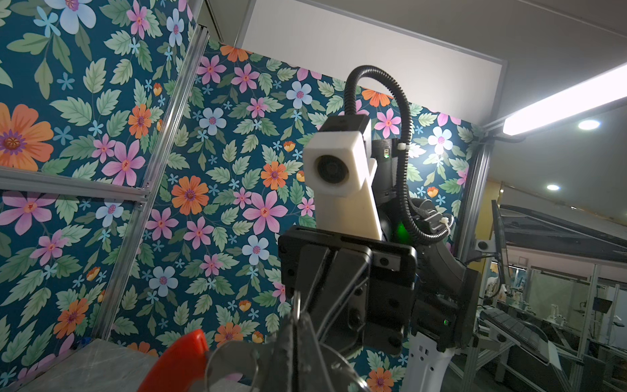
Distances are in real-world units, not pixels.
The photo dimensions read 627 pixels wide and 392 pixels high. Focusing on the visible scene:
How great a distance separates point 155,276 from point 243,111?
569 millimetres

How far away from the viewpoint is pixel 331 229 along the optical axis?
19.4 cm

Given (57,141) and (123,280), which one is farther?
(123,280)

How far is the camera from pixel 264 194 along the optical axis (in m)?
0.73

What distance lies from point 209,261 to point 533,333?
1.03m

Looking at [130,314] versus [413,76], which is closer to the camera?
[130,314]

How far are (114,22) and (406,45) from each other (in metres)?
0.90

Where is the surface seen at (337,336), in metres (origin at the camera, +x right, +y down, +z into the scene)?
(0.016, 0.091, 0.157)

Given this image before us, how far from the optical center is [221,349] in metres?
0.11

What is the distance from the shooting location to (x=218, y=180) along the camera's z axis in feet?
2.36

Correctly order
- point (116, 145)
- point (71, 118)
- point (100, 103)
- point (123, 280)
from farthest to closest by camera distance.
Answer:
point (123, 280) → point (116, 145) → point (100, 103) → point (71, 118)

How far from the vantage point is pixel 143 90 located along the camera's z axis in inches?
22.24

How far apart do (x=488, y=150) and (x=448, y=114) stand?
174 mm

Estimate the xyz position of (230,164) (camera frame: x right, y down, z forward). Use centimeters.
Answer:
(-27.7, -9.5, 72.6)

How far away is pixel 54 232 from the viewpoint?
0.43 meters

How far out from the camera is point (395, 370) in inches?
29.49

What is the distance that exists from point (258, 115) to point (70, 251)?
0.59 meters

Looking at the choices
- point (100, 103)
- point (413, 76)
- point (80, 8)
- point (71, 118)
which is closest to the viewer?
point (80, 8)

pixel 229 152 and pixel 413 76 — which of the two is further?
pixel 413 76

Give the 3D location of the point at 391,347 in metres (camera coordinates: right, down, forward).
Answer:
(0.055, 0.100, 0.164)

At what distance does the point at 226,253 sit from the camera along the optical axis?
70.8 centimetres

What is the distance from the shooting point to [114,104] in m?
0.49

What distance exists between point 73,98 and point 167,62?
0.969ft
